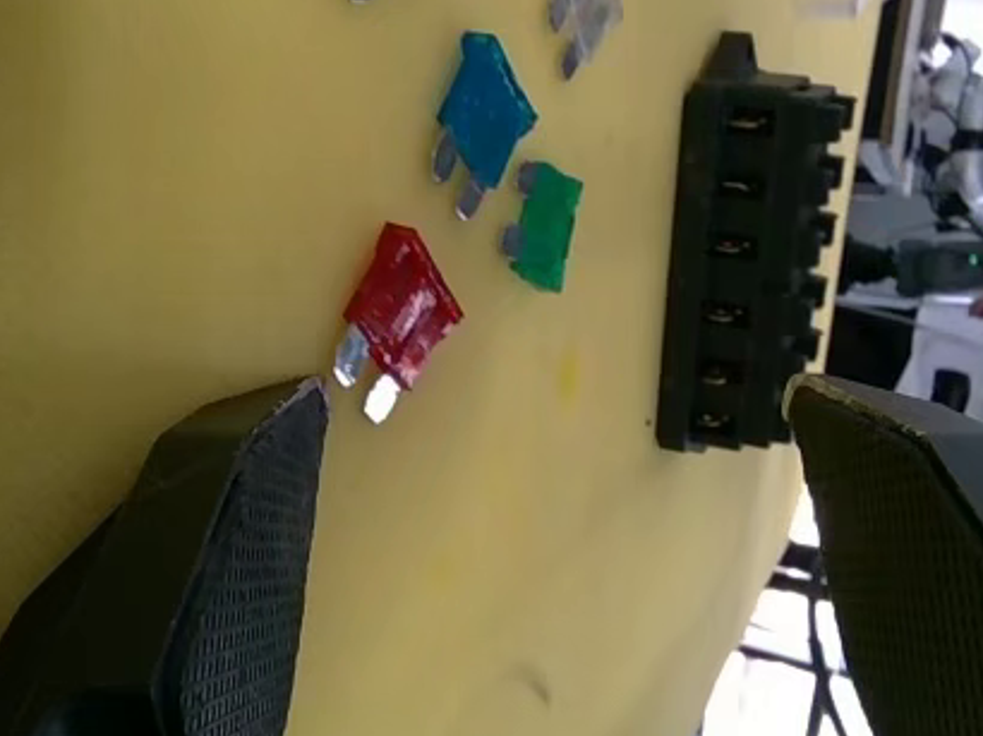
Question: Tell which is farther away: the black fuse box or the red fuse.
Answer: black fuse box

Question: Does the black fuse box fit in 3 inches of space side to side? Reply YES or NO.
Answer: YES.

